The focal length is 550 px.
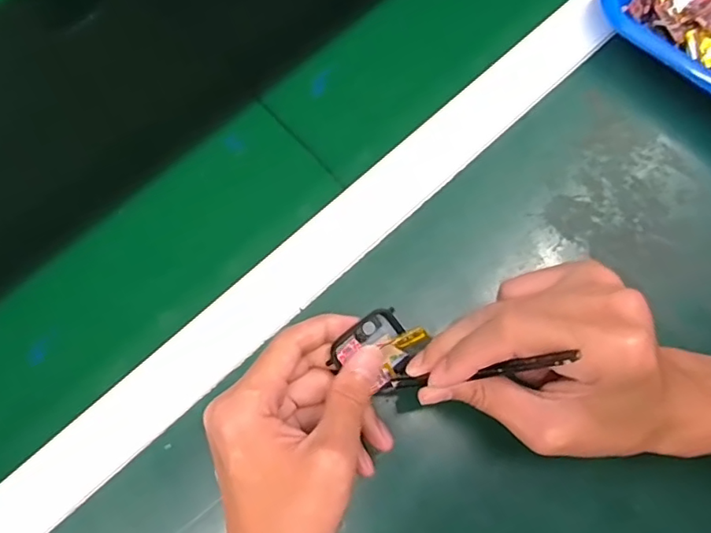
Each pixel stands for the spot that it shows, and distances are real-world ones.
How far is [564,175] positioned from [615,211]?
3.9 centimetres

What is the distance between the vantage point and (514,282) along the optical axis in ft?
0.952

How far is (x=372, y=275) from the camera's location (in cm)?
35.3

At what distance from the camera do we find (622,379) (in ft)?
0.784

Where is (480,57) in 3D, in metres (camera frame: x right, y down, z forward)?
(0.091, -0.155, 0.419)

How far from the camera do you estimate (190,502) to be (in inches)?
12.31

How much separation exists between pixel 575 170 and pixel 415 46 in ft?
0.505

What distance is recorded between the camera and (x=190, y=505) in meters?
0.312

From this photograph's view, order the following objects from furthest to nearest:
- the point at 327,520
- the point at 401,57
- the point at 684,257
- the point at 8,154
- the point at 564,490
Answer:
the point at 8,154
the point at 401,57
the point at 684,257
the point at 564,490
the point at 327,520

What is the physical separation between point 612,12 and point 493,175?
5.31 inches

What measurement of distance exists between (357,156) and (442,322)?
0.130 m

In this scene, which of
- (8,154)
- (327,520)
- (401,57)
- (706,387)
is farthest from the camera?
(8,154)

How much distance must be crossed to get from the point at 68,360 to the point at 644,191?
0.400 metres

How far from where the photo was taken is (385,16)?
44.7 centimetres

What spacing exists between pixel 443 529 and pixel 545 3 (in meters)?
0.381

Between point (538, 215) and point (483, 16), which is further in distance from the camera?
point (483, 16)

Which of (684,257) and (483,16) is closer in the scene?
(684,257)

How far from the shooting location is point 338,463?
25.4 centimetres

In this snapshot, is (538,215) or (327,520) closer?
(327,520)

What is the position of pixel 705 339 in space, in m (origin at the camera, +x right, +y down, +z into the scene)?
(0.213, 0.045, 0.354)

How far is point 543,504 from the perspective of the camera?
32.4 centimetres

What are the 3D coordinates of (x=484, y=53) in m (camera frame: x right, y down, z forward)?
(0.094, -0.157, 0.420)

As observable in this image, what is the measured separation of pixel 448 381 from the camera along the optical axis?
0.870 feet
